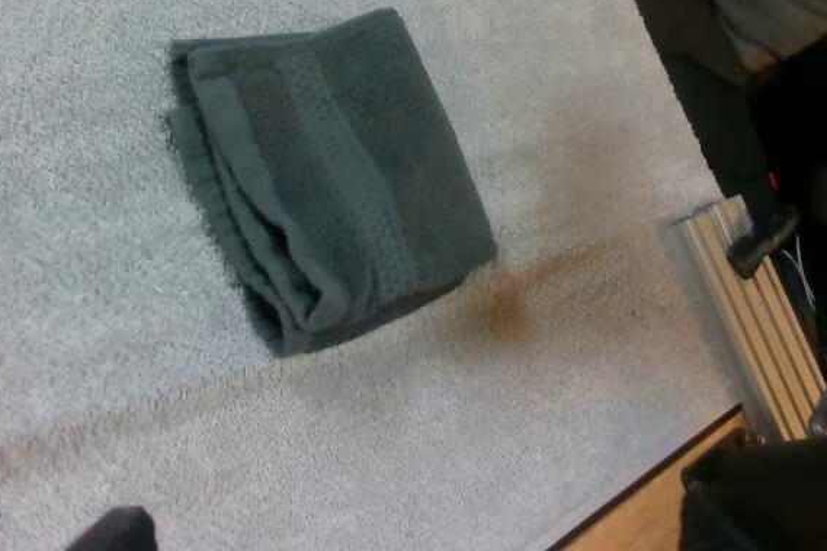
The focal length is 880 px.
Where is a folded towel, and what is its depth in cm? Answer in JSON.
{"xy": [333, 173], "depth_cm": 36.1}
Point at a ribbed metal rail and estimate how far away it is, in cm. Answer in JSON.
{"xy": [753, 304], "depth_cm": 51.2}
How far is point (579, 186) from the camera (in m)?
0.476
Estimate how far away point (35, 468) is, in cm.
27.5
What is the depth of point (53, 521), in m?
0.274
